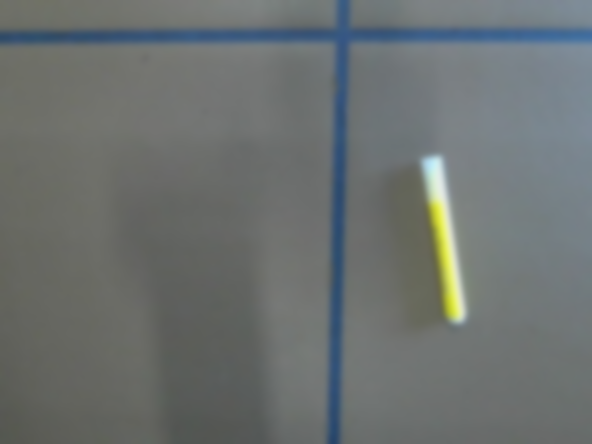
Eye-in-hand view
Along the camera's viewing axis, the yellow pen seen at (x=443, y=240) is 0.337 metres out.
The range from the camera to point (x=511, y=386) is 0.350 metres.
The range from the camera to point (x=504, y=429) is 0.352 metres.
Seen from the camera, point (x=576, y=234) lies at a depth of 0.341 metres.
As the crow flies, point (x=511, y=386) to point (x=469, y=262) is 0.108 metres.
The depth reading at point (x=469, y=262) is 0.345 metres.
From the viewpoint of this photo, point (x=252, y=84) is 0.344 metres away.
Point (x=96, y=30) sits 0.346 metres from the camera.
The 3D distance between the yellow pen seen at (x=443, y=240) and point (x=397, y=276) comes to 0.046 metres.
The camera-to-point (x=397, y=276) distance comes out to 0.348 metres.
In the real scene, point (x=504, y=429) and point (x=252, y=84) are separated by 0.350 metres, point to point.
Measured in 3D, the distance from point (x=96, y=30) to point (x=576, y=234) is 0.420 metres.
